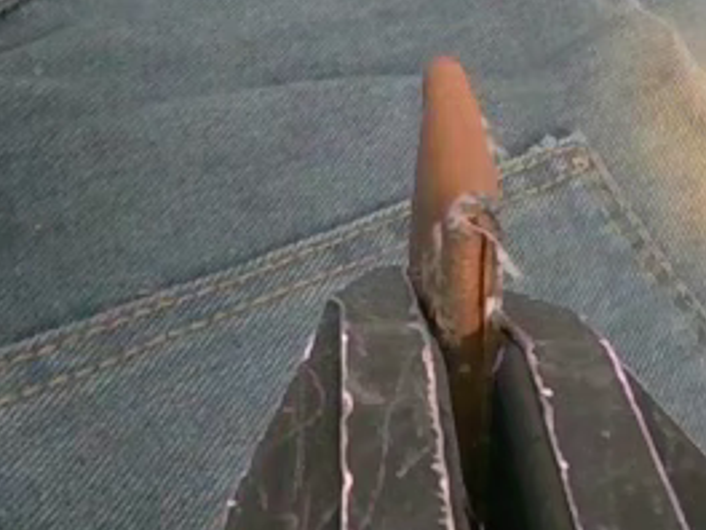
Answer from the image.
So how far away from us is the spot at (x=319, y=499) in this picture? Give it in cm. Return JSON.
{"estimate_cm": 6.7}
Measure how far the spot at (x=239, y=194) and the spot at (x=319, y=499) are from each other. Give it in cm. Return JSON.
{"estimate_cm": 13.8}
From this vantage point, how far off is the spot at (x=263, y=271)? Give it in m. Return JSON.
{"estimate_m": 0.194}
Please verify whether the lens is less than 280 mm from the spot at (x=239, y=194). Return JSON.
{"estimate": true}
